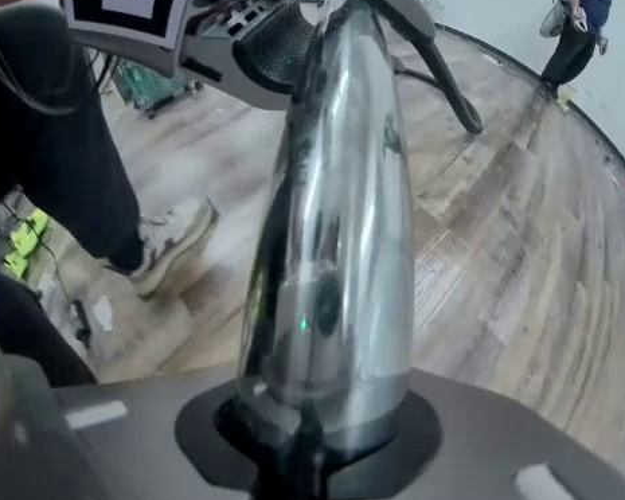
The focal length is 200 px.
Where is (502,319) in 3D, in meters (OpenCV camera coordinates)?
(0.433, 0.158, 0.352)

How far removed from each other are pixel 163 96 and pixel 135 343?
1.077 meters

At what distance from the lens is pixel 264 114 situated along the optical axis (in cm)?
64.5

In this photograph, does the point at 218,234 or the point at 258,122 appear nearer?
the point at 218,234

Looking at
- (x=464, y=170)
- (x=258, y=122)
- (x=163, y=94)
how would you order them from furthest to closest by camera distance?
(x=163, y=94) > (x=258, y=122) > (x=464, y=170)

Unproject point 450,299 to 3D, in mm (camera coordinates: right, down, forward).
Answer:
(296, 105, 381)

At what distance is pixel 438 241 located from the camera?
43.4 cm

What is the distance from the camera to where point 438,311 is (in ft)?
1.226

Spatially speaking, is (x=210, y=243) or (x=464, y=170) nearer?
(x=210, y=243)

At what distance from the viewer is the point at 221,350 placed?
36.1cm

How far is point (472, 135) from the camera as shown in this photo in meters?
0.599

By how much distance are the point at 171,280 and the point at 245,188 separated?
291 millimetres

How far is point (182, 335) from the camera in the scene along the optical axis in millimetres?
373

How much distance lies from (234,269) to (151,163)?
0.559m

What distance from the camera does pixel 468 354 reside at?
0.333m

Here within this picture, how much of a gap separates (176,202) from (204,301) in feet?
1.009

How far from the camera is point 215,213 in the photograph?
1.595 feet

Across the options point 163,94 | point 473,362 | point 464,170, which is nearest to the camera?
point 473,362

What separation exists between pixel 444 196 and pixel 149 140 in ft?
3.522

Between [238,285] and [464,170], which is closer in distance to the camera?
[238,285]

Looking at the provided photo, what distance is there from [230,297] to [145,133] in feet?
2.841

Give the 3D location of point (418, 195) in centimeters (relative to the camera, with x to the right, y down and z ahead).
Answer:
(27.4, -14.2, 48.5)

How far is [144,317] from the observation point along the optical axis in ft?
1.262
